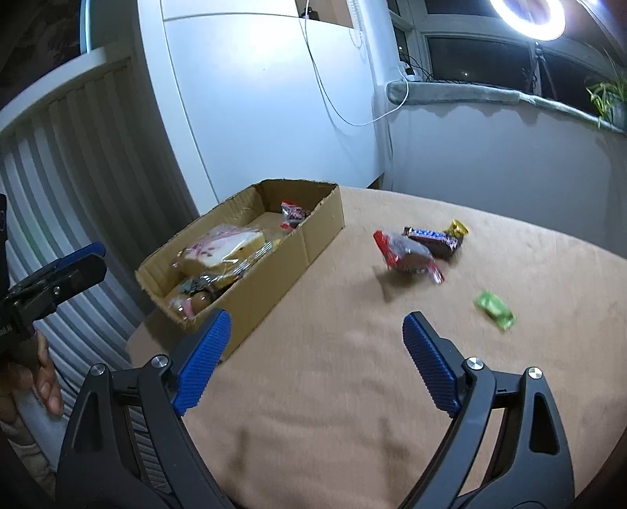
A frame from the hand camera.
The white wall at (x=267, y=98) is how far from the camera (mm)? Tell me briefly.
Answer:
The depth of the white wall at (x=267, y=98) is 372 mm.
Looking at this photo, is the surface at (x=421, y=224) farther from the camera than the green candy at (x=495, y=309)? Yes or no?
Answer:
Yes.
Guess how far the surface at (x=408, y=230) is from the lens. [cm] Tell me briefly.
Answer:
The depth of the surface at (x=408, y=230) is 29.0 cm.
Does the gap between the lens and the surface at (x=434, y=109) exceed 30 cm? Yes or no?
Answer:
Yes.
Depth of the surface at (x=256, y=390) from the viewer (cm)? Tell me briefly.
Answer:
From the lens, the surface at (x=256, y=390) is about 17.4 cm away.
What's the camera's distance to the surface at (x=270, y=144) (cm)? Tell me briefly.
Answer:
The surface at (x=270, y=144) has a depth from the camera of 41.2 cm.
